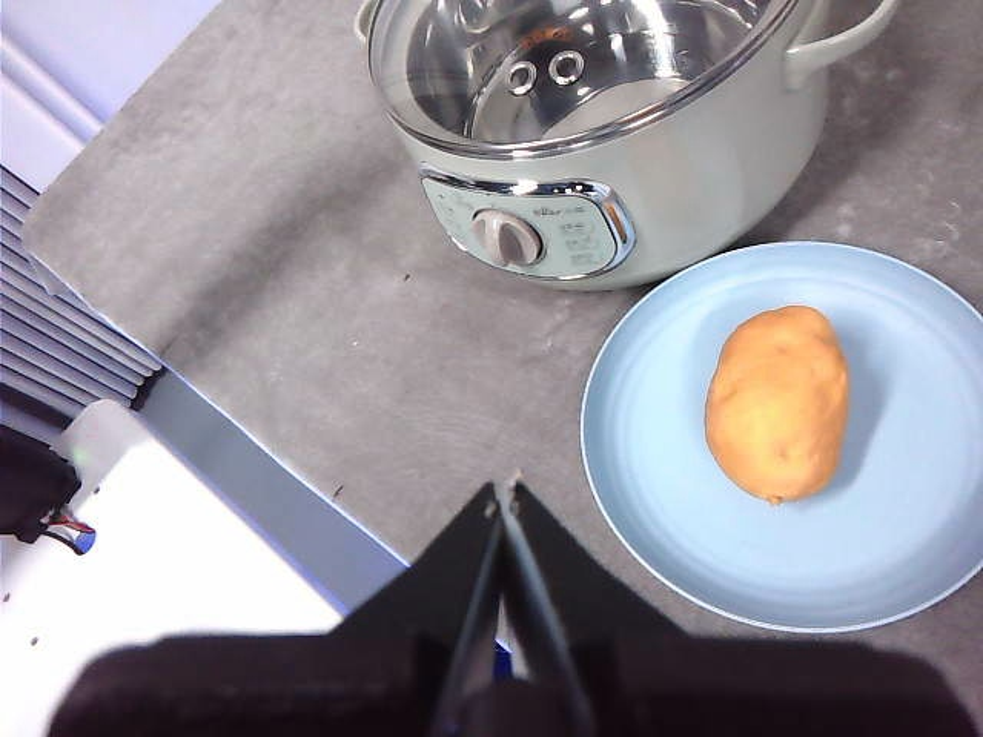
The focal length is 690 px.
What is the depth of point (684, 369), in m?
0.385
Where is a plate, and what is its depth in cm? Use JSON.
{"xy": [906, 538], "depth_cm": 31.2}
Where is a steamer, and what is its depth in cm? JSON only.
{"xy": [691, 154], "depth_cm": 32.4}
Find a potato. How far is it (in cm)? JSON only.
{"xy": [779, 403], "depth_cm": 30.3}
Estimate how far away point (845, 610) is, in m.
0.301
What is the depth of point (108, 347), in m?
1.511
